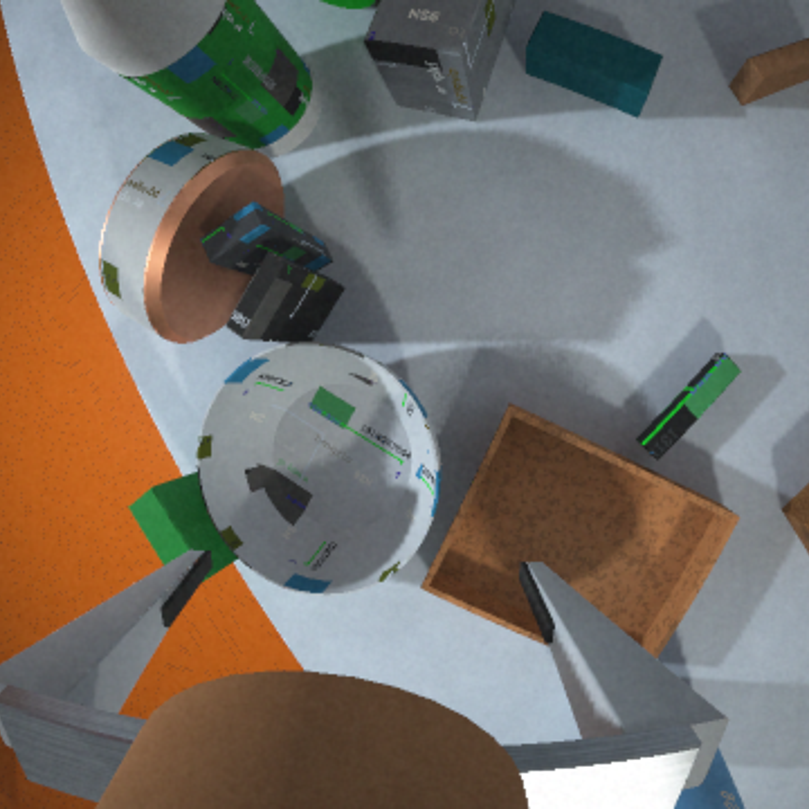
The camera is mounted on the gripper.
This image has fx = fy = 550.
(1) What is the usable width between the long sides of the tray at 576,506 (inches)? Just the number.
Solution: 3.1
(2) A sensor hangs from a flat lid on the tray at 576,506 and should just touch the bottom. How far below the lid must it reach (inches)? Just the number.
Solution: 0.7
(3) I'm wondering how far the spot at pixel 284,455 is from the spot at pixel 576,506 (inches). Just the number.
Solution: 5.2
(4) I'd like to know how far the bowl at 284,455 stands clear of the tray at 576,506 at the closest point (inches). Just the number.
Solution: 0.4
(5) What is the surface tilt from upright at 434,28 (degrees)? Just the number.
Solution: 90
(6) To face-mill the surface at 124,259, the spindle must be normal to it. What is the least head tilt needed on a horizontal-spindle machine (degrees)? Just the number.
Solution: 68
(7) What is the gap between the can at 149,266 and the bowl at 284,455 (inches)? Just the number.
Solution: 1.0
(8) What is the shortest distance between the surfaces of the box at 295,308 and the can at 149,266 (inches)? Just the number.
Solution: 1.0
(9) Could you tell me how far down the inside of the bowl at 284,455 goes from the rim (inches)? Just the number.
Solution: 1.5
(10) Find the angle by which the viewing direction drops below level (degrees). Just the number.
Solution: 78
